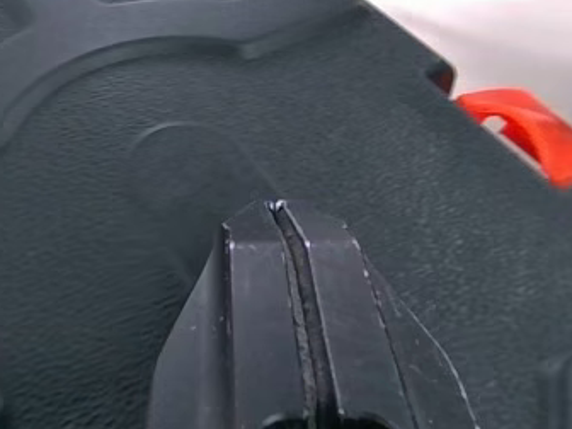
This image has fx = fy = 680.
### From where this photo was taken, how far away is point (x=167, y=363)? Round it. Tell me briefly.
Roughly 3in.

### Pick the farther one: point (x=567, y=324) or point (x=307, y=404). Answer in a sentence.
Point (x=567, y=324) is deeper.

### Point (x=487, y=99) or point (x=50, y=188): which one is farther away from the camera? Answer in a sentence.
It would be point (x=487, y=99).

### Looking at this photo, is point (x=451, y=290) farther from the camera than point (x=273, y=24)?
no

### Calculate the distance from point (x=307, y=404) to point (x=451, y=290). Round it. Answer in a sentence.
It comes to 2in.

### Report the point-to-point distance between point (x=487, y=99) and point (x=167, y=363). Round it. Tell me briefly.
Looks like 4in.

